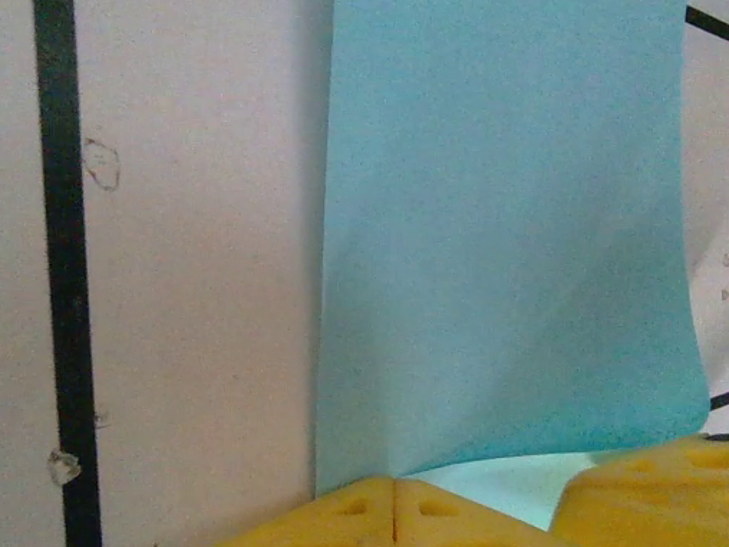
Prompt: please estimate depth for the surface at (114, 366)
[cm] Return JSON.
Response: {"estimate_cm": 6.9}

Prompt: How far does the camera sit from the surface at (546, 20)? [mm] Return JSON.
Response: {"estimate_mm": 106}

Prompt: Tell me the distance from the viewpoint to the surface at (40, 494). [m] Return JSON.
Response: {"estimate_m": 0.065}

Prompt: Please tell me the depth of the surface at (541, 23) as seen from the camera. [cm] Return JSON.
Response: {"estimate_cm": 10.6}

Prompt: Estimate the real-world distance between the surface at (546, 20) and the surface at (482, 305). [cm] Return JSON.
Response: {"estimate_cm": 5.4}

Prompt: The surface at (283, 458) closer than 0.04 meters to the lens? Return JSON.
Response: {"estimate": false}

